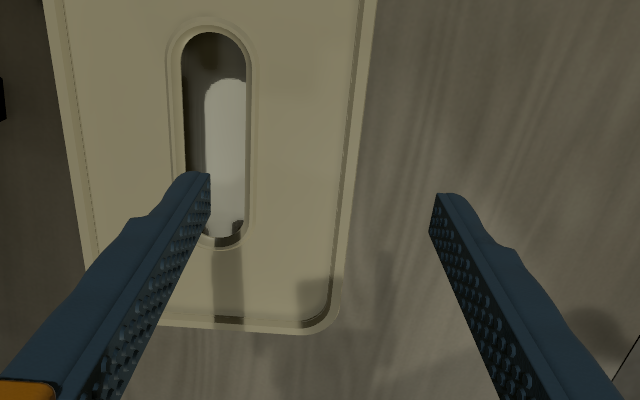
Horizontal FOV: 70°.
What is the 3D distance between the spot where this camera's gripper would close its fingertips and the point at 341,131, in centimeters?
4.9

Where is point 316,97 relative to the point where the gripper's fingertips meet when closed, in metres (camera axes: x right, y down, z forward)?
(-0.002, -0.045, 0.030)

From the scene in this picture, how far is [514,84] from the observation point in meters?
0.317

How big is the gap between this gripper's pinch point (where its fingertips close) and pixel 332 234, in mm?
60

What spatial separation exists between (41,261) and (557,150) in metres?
0.419

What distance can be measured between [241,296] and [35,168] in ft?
0.710

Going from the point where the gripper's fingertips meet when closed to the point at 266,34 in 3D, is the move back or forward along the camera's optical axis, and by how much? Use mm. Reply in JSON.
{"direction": "forward", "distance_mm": 19}

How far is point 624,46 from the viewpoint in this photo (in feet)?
1.003

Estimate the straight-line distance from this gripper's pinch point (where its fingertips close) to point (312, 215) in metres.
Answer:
0.054

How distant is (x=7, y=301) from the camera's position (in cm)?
40.0

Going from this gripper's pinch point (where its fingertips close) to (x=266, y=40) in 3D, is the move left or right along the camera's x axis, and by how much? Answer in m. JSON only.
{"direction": "left", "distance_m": 0.023}

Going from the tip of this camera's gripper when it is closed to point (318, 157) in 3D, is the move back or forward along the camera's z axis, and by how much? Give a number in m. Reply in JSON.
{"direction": "forward", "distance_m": 0.041}

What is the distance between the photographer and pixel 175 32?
0.186 meters

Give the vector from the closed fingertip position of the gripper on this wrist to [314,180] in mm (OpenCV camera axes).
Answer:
(-3, -10, 46)

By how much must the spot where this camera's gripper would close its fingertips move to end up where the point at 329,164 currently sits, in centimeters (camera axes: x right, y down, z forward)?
(0.4, -1.8, 4.3)

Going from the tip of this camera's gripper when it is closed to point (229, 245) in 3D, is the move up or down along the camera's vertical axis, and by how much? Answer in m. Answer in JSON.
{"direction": "down", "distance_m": 0.021}

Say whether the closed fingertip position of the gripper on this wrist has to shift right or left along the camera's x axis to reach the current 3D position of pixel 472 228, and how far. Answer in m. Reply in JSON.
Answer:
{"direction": "right", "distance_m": 0.046}

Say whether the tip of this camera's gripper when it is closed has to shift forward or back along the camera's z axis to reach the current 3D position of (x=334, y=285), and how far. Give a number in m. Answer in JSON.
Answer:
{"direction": "forward", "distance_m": 0.066}

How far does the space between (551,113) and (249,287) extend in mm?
243

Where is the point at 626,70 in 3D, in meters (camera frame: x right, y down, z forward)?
(0.209, -0.088, 0.312)
